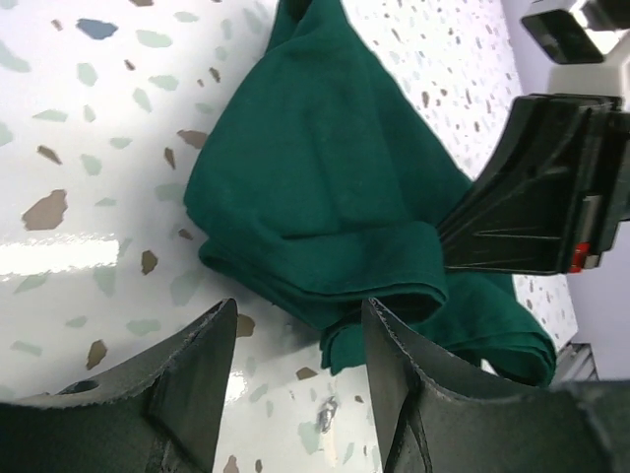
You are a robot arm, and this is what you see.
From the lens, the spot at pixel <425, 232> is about 199 mm away.
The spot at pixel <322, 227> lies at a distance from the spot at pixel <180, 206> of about 81 mm.
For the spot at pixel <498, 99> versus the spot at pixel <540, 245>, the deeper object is the spot at pixel <498, 99>.
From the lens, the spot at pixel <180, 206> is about 214 mm away.
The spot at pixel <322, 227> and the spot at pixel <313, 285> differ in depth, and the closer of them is the spot at pixel <313, 285>.
